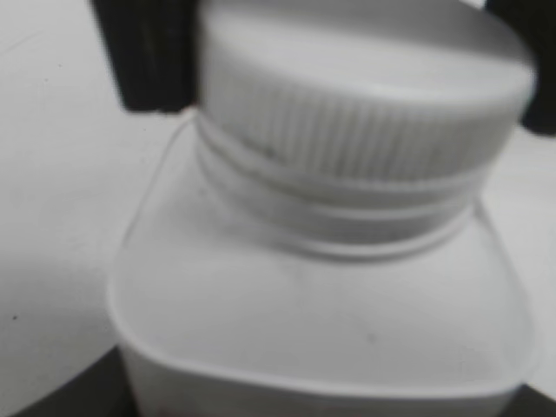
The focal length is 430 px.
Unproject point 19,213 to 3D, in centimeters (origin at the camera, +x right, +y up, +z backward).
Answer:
(-11.2, -0.8, -18.6)

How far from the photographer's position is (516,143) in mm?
237

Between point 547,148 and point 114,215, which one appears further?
point 547,148

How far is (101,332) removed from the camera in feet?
0.489

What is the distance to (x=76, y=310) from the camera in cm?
15.5

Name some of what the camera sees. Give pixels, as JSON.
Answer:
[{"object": "ribbed cap", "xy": [365, 96]}]

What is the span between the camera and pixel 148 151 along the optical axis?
0.220 meters

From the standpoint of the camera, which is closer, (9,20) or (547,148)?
(547,148)

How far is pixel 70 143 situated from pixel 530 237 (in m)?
0.224

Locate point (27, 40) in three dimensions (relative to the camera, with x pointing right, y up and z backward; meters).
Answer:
(-0.174, 0.107, -0.298)

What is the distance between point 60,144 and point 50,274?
8.3cm

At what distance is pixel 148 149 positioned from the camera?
0.221 m

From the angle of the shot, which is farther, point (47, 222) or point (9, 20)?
point (9, 20)

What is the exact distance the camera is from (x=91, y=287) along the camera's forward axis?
162 mm

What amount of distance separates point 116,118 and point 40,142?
4.0 cm

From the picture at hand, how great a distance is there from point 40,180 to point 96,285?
0.071m

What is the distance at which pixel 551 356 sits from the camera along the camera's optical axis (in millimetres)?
149

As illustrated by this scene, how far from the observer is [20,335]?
5.79 inches
